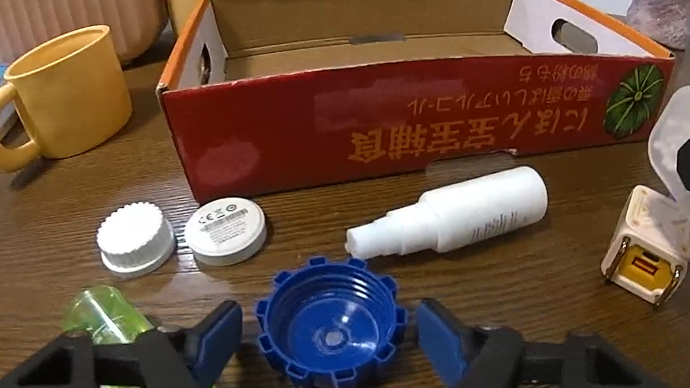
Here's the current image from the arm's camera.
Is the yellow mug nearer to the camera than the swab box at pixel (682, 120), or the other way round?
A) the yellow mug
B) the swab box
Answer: B)
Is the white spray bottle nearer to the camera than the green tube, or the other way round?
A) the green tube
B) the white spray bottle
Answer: A)
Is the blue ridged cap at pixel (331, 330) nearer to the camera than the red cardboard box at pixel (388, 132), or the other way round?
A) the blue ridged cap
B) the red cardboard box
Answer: A)
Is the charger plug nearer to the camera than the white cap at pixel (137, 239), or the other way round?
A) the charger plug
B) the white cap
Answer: A)
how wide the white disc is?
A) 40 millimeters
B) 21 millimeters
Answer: A)
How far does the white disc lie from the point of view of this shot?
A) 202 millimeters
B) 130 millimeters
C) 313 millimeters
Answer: A)
